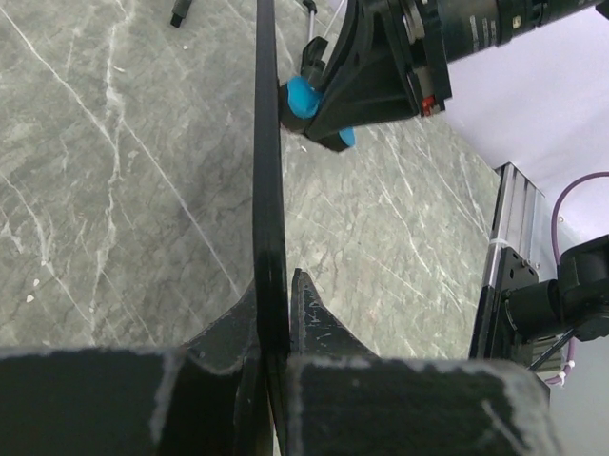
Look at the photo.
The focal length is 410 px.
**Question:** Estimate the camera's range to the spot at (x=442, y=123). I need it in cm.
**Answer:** 62.0 cm

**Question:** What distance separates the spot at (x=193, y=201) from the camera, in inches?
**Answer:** 13.5 in

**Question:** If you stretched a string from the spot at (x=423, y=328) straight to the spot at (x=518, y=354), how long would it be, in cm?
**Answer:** 14.4 cm

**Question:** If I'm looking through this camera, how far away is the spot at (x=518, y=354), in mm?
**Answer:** 479 mm

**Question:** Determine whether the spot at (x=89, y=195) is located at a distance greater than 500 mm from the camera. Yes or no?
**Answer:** no

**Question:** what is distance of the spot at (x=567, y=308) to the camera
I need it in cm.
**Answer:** 42.1 cm

